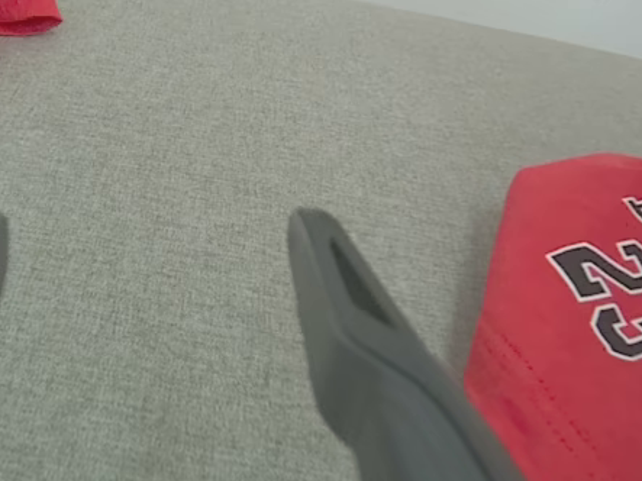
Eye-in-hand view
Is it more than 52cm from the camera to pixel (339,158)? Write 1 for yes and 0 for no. 0
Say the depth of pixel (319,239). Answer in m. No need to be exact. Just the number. 0.10
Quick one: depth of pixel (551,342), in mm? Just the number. 207
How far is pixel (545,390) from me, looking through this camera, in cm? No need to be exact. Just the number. 20
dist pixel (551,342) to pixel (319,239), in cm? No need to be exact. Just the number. 12
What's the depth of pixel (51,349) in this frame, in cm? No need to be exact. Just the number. 18
